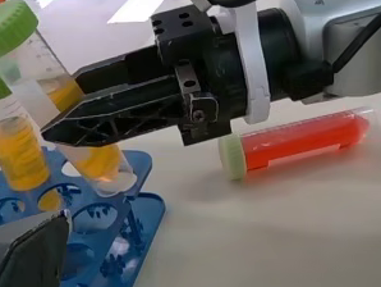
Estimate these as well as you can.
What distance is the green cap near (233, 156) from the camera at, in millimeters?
364 millimeters or so.
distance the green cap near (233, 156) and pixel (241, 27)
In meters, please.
Close to 0.125 meters.
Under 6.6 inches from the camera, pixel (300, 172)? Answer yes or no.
no
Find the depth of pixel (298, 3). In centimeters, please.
It's 27.3 centimeters away.
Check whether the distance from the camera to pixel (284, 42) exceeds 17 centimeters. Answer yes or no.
yes
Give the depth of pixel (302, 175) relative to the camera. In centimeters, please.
It's 37.3 centimeters away.
